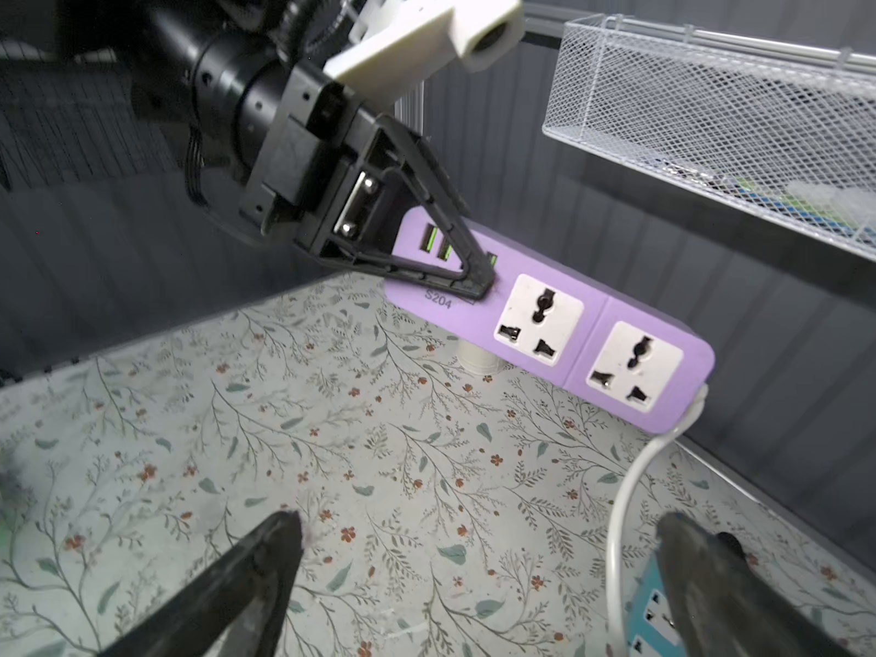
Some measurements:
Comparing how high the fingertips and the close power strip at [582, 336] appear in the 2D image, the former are lower.
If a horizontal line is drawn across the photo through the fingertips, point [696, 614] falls below it.
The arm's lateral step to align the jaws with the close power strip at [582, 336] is 4 centimetres to the right.
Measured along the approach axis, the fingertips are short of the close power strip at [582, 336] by 9 centimetres.
